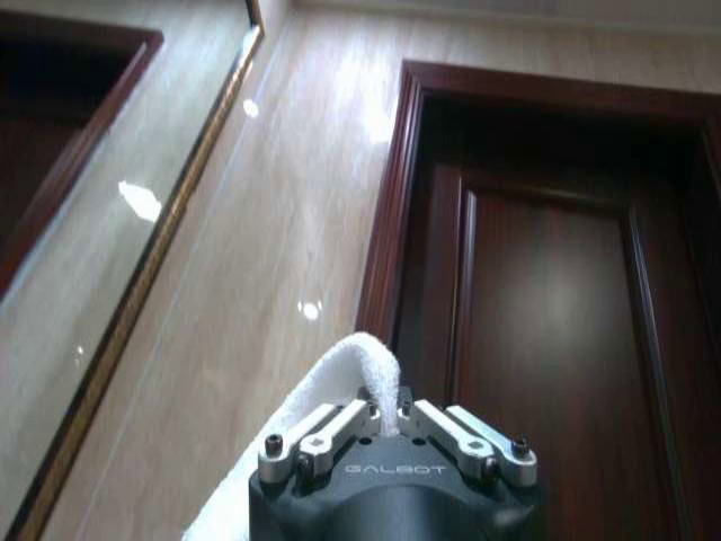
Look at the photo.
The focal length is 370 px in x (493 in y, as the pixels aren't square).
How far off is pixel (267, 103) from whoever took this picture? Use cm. 104.0
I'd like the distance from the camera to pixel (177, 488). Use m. 0.622
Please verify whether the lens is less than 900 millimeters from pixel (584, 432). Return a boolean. True
